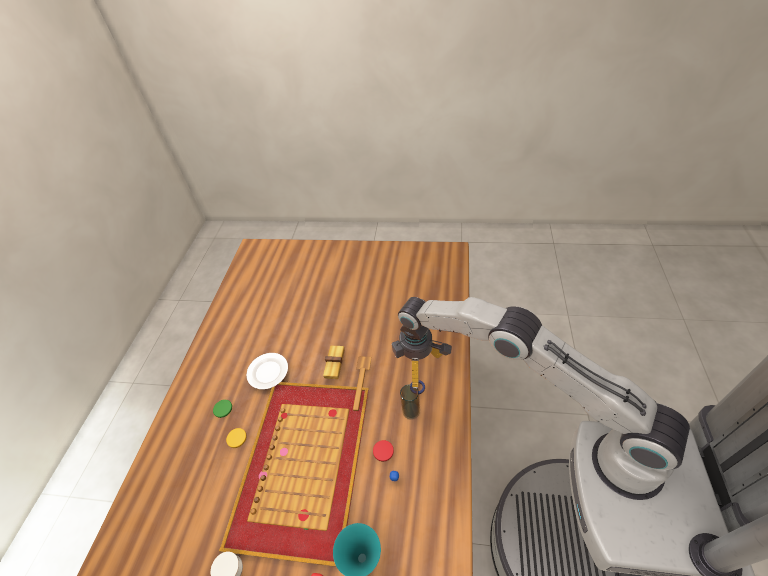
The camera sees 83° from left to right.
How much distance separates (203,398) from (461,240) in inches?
79.27

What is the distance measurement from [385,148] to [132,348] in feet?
6.392

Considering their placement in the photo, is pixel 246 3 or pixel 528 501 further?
pixel 246 3

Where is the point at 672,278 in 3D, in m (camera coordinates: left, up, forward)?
(-1.709, 0.056, 2.565)

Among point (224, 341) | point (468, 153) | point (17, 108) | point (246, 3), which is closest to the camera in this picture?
point (224, 341)

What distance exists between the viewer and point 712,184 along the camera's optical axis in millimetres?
2615

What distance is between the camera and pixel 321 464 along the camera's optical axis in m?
1.232

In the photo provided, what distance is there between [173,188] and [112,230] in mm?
638

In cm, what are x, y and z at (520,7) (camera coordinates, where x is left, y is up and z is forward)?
(-64.7, 133.0, 205.4)

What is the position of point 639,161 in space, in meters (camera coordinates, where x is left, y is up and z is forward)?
(-1.511, 0.748, 2.561)

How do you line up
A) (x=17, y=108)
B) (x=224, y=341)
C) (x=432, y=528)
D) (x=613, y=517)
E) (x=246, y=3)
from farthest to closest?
(x=246, y=3) > (x=17, y=108) > (x=224, y=341) > (x=432, y=528) > (x=613, y=517)

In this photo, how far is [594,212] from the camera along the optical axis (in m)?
2.867

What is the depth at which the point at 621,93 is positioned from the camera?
2288 mm

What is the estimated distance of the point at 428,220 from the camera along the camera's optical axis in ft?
10.125

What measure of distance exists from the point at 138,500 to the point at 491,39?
241.2cm

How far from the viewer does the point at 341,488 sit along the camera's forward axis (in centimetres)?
118.8

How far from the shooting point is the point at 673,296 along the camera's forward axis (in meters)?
2.478

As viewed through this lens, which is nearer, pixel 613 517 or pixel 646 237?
pixel 613 517

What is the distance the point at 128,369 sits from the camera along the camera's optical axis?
247.8cm

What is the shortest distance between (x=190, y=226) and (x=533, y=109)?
2425mm

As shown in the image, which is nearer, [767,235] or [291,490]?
[291,490]

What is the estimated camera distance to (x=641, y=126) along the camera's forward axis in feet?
7.893

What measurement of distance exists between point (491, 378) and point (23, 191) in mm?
2350
